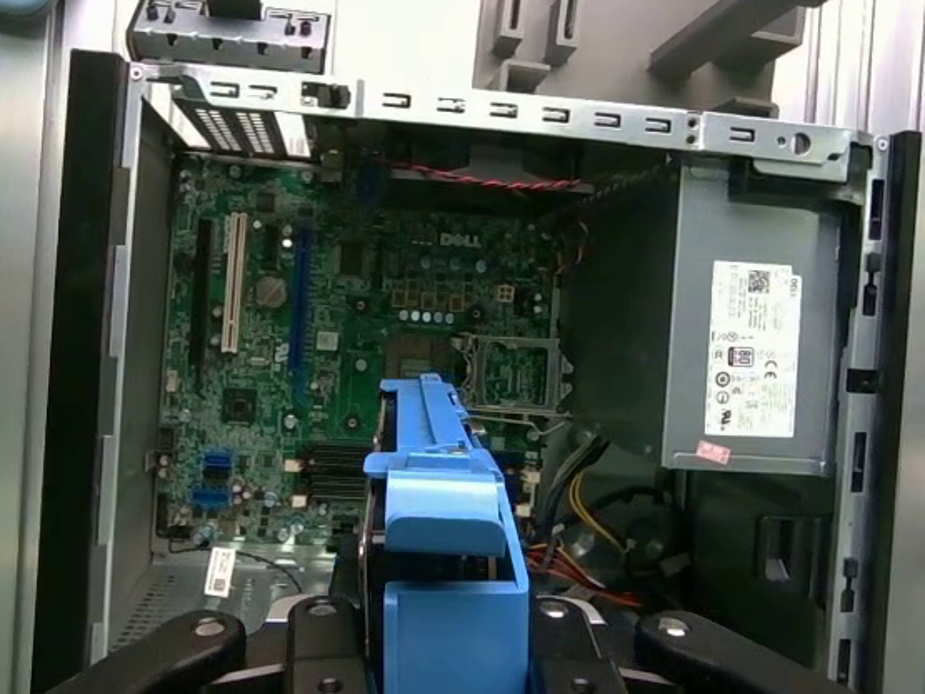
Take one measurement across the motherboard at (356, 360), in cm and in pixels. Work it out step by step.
Real size ≈ 24.8 cm
Edges: (166, 348), (565, 375)
Apparent size = sqrt((565 - 166)^2 + (375 - 348)^2) = 400 px
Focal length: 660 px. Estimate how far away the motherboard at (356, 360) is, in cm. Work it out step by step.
Depth = focal length * real size / apparent size = 660 * 24.8 / 400 = 40.9 cm
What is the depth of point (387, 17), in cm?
43.6
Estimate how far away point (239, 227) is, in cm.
40.0
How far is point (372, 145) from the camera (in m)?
0.300
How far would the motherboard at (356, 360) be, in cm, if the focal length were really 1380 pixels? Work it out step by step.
Depth = focal length * real size / apparent size = 1380 * 24.8 / 400 = 85.6 cm
